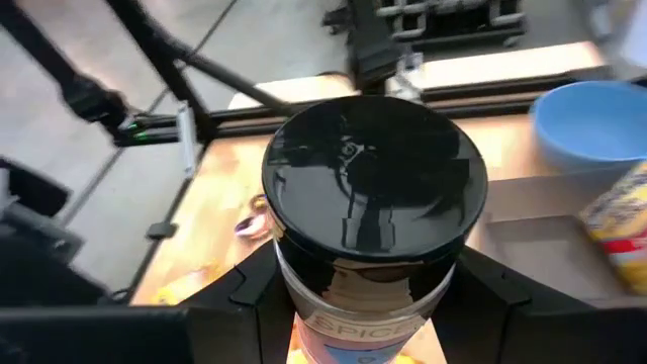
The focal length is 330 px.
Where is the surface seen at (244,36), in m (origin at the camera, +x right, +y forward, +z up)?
(-0.723, 2.920, 1.323)

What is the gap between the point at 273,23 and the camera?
9.751ft

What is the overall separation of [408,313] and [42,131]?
3.312m

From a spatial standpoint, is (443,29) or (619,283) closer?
(619,283)

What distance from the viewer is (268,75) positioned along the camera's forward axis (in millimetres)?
2374

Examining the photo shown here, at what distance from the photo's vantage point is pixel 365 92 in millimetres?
521

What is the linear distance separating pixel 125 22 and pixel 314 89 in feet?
1.331

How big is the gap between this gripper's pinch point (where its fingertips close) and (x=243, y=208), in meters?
0.500

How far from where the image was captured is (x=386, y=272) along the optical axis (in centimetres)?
5.8

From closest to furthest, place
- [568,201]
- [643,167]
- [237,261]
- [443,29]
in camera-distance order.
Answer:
[643,167] < [568,201] < [237,261] < [443,29]

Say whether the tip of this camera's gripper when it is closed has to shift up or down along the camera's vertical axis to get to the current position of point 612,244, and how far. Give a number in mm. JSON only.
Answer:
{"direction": "down", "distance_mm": 46}

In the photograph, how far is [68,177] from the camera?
2020 mm

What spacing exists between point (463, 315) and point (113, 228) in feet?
6.328

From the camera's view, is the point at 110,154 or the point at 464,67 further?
the point at 110,154

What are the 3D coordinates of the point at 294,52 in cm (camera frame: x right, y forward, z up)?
(-23.1, 252.3, 102.2)

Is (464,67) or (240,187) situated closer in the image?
(240,187)

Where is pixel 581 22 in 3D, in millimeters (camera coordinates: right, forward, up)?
(1664, 2087, 1043)

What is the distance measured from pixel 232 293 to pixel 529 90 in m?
0.675

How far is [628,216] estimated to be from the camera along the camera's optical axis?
1.078 ft

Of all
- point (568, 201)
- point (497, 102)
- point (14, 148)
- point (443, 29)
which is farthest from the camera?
point (14, 148)

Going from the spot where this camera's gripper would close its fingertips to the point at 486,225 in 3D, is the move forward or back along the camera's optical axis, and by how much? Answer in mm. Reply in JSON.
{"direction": "forward", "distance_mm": 325}

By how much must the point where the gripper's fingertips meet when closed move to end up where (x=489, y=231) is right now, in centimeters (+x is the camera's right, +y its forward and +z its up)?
(21.2, 32.9, -4.5)

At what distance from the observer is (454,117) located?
0.606 meters

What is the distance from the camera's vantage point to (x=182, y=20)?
3.492m

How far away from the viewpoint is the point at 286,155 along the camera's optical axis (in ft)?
0.227

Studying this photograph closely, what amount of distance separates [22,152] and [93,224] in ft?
4.165

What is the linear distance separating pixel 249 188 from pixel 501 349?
1.906 ft
